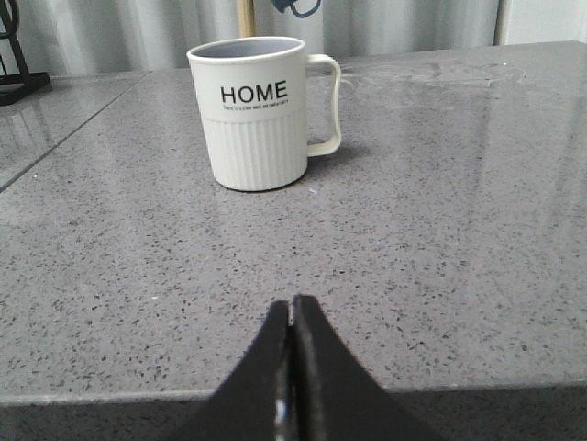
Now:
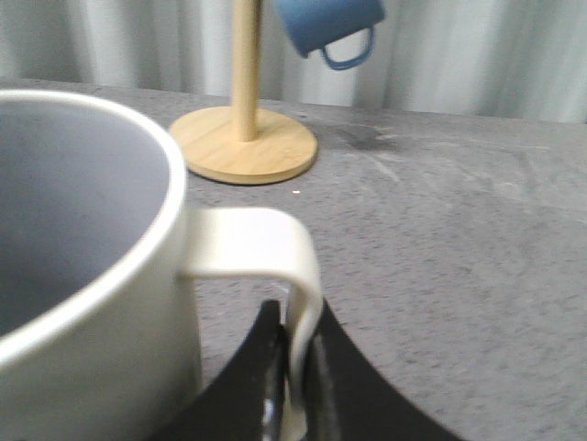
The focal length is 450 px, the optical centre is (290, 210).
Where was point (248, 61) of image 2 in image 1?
[247, 19]
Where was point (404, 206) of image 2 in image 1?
[352, 90]
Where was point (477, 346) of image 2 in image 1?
[382, 125]
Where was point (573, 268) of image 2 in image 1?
[448, 99]
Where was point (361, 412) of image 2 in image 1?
on the gripper
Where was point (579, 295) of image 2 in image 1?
[446, 106]
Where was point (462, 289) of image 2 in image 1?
[379, 111]
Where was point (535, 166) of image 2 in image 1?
[442, 67]
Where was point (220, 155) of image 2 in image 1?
hidden
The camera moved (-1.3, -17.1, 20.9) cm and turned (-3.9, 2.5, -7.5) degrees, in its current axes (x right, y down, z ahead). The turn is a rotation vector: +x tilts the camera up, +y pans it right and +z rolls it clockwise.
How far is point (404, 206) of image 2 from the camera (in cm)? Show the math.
In image 1: (352, 90)
Lens distortion: small
With the camera's turn undone = (352, 90) rotated by (3.9, -2.5, 7.5) degrees = (351, 65)
Disparity in y = 65 - 206 = -141 px
Pixels from centre = 65 - 210 = -145 px
Depth = (focal length · move down - pixels from centre · move ahead) / disparity = (450 · (-17.1) - (-145) · 20.9) / (-141) = (-7695 - (-3030.5)) / (-141) = -4664.5 / (-141) = 33.1 cm
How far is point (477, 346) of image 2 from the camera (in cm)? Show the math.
In image 1: (382, 125)
Lens distortion: small
With the camera's turn undone = (382, 125) rotated by (3.9, -2.5, 7.5) degrees = (375, 105)
Disparity in y = 105 - 346 = -241 px
Pixels from centre = 105 - 210 = -105 px
Depth = (focal length · move down - pixels from centre · move ahead) / disparity = (450 · (-17.1) - (-105) · 20.9) / (-241) = (-7695 - (-2194.5)) / (-241) = -5500.5 / (-241) = 22.8 cm
